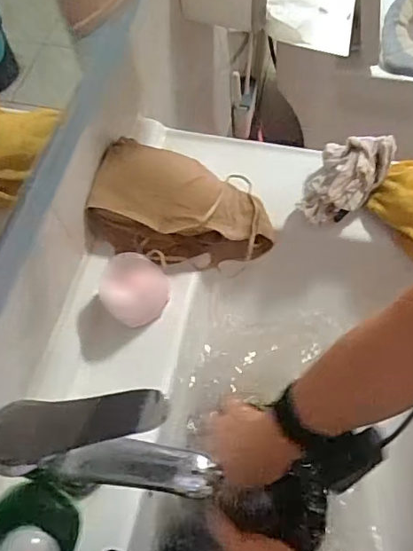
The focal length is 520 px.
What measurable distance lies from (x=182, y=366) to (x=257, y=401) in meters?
0.09

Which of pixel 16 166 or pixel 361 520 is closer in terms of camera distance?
pixel 361 520

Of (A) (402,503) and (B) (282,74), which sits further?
(B) (282,74)

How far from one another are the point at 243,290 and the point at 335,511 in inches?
10.10

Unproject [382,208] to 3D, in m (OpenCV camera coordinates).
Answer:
(0.198, -0.075, 0.560)

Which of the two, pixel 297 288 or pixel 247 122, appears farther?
pixel 247 122

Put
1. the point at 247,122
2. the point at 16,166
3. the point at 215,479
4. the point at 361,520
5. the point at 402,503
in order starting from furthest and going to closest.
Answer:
the point at 247,122, the point at 16,166, the point at 361,520, the point at 402,503, the point at 215,479

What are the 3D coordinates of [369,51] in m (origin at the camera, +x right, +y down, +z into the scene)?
(0.428, -0.589, 1.294)

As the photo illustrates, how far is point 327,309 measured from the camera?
2.004 feet

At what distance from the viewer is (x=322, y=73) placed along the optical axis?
1271 mm

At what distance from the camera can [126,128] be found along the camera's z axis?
67.1cm

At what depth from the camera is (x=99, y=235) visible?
56.7 centimetres

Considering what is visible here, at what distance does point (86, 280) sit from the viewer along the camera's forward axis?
0.56 m

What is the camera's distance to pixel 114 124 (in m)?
0.66

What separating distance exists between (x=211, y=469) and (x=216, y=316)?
275mm

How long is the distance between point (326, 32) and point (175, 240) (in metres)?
0.43

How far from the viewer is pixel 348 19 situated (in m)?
0.76

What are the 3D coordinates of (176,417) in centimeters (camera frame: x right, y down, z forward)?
(-3.0, 15.2, 57.0)

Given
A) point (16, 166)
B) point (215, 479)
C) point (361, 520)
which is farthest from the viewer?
point (16, 166)

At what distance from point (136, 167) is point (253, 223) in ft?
0.46

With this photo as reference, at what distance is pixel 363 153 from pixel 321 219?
0.280 feet

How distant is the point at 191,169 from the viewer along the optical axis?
1.872 feet

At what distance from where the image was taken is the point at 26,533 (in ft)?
1.08
